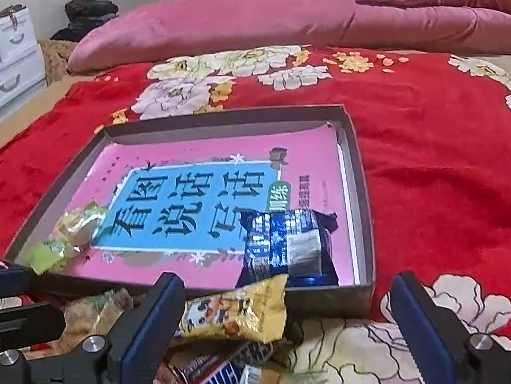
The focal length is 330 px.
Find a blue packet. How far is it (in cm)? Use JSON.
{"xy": [292, 243], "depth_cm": 20.7}
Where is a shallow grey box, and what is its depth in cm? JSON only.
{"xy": [344, 300], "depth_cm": 18.1}
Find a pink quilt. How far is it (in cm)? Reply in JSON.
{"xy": [441, 6], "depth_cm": 64.4}
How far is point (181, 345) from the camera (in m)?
0.161
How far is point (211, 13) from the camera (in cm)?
67.4
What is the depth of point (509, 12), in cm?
65.2
